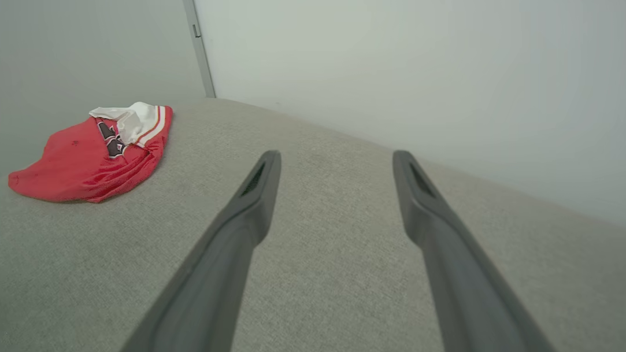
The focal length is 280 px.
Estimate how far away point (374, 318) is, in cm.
22.4
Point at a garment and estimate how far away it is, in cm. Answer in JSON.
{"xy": [80, 165], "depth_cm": 36.5}
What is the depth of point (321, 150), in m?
0.441
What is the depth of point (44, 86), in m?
0.555
